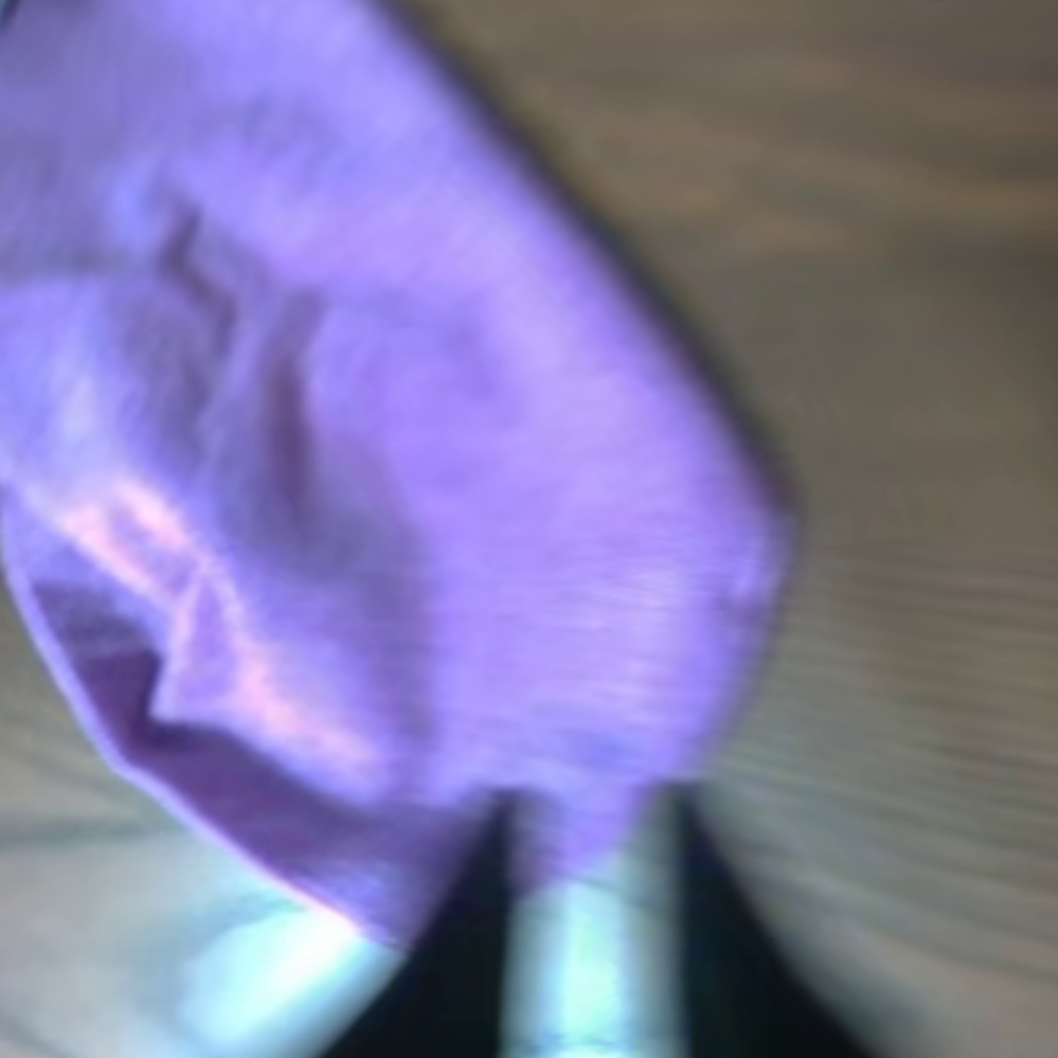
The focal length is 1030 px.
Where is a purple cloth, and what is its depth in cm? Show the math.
Position in the image: (395, 538)
Opposite edges: (36, 634), (541, 188)
Span in the image = √((541 − 36)² + (634 − 188)²) = 674 px
Actual span ≈ 19.0 cm
Depth = focal length × actual span / span in the image = 1030 × 19.0 / 674 = 29.0 cm
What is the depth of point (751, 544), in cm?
24.8
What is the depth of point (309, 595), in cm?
26.6
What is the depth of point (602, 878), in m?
0.256
